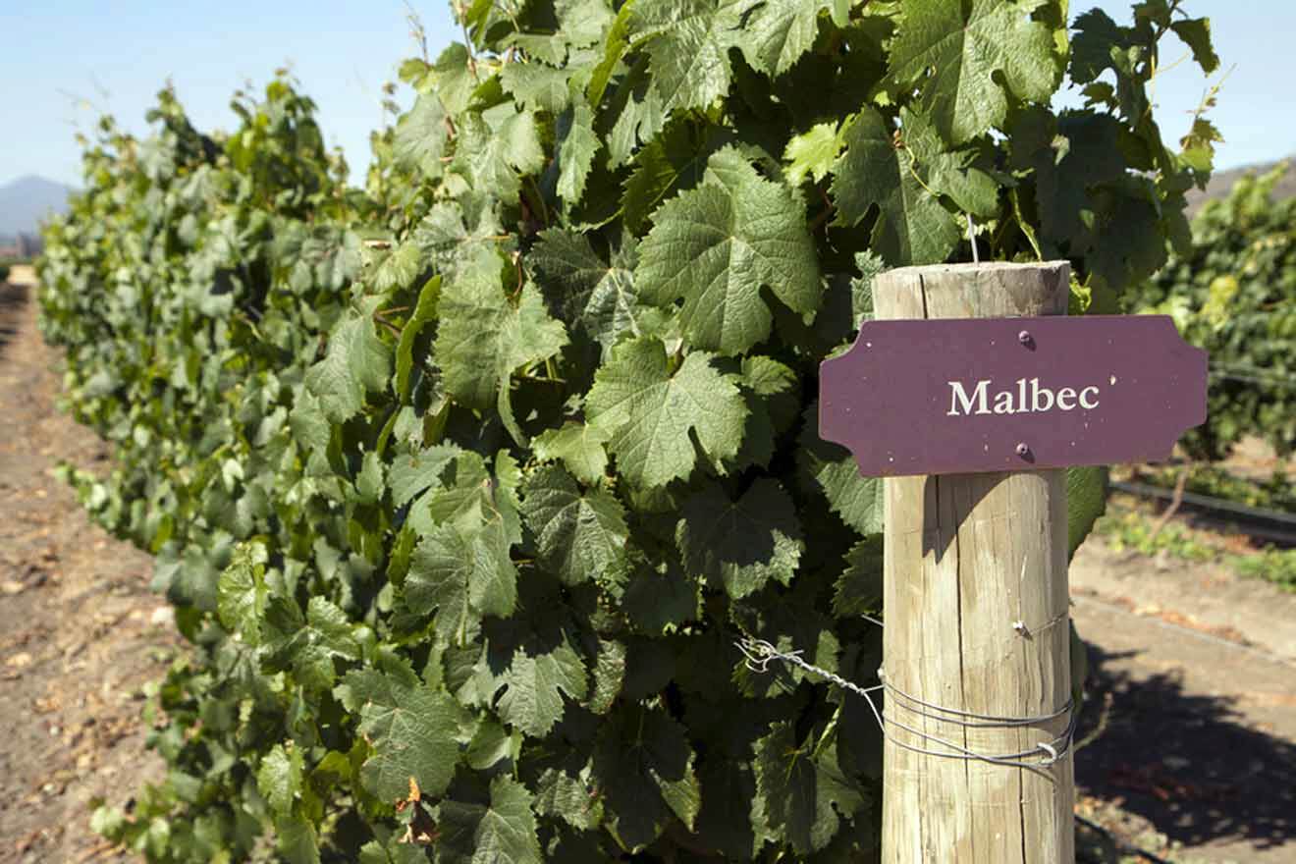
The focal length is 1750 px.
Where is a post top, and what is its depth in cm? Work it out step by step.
Pixel: (980, 267)
Edges: (884, 271), (1069, 264)
Size in the image = √((1069 - 884)² + (271 - 264)²) = 185 px
True size ≈ 11.7 cm
Depth = focal length · true size / size in the image = 1750 · 11.7 / 185 = 110.7 cm
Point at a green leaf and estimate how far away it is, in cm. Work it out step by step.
Pixel: (729, 256)
Edges: (697, 345), (760, 177)
Size in the image = √((760 - 697)² + (345 - 177)²) = 179 px
True size ≈ 13.0 cm
Depth = focal length · true size / size in the image = 1750 · 13.0 / 179 = 127.1 cm
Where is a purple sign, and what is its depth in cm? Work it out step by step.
Pixel: (1011, 393)
Edges: (819, 403), (1206, 382)
Size in the image = √((1206 - 819)² + (403 - 382)²) = 388 px
True size ≈ 24.4 cm
Depth = focal length · true size / size in the image = 1750 · 24.4 / 388 = 110.1 cm
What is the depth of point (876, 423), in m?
1.085
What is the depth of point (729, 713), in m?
1.445
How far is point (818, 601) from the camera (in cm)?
140.5
